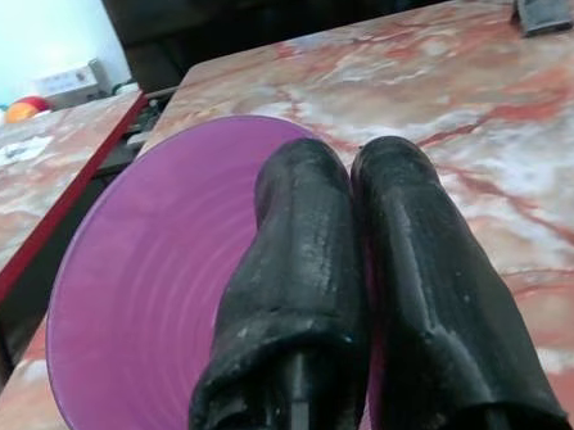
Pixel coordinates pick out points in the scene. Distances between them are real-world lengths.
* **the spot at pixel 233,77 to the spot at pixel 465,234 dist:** 77.8 centimetres
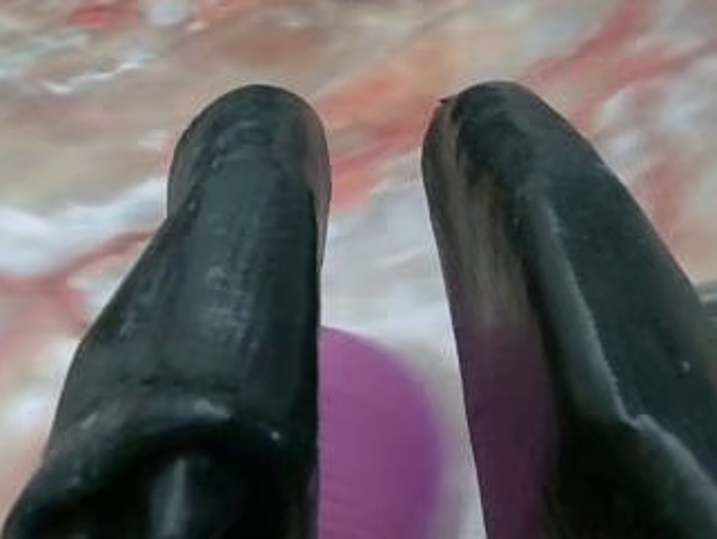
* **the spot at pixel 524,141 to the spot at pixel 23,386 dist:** 26.3 centimetres
